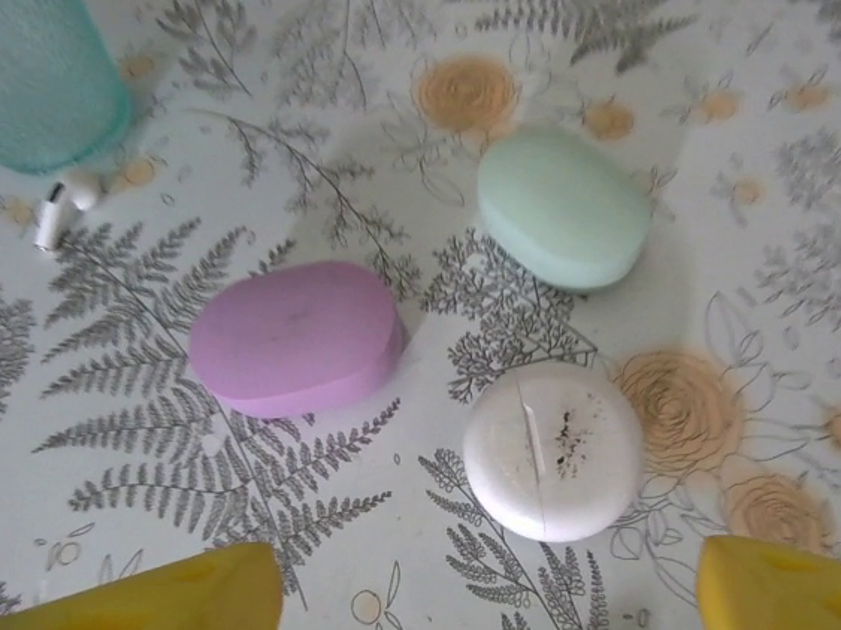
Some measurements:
Is the teal cup right of the gripper or left of it? left
Estimate depth: the teal cup. Give it in cm. A rough figure will do. Just the number. 19
How far must the fingertips go to be at the mint-green oval case at [563, 209]? Give it in cm. A rough figure will do. Just the number. 12
In this wrist-cam shot, is the white round case at [554, 451] on the left or the right side of the fingers? right
What side-to-side motion aligns the claw with the lilac oval case at [296, 339]? Give it in cm. A rough figure will do. left 5
The white round case at [554, 451] — how far ahead of the fingertips along the approach axis? Give it in cm. A rough figure will do. Just the number. 6
